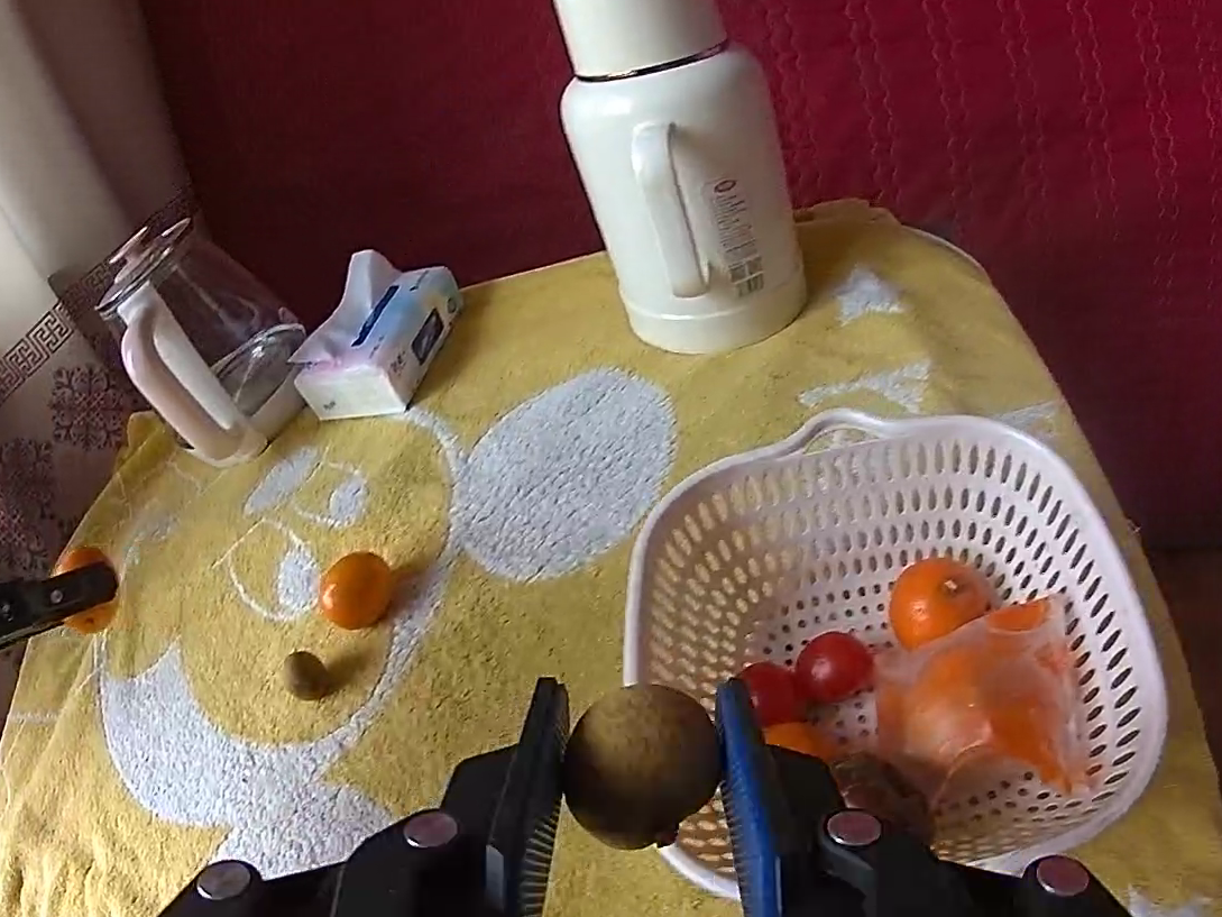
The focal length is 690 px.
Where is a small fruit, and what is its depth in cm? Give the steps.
Location: (359, 585)
Opposite edges: (356, 552), (356, 629)
Span in pixels = 629 - 552 = 77 px
Actual span ≈ 4.1 cm
Depth = focal length × actual span / span in pixels = 690 × 4.1 / 77 = 36.7 cm
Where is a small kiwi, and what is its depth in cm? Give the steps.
Location: (640, 767)
Opposite edges: (584, 826), (695, 702)
Span in pixels = √((695 - 584)² + (826 - 702)²) = 166 px
Actual span ≈ 2.7 cm
Depth = focal length × actual span / span in pixels = 690 × 2.7 / 166 = 11.2 cm
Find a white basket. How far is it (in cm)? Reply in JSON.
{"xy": [783, 544], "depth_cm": 27.9}
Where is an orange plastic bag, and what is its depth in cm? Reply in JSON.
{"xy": [989, 696], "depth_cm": 19.2}
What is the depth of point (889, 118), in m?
0.704
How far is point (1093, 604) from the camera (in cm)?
19.5
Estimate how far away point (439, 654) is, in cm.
33.1
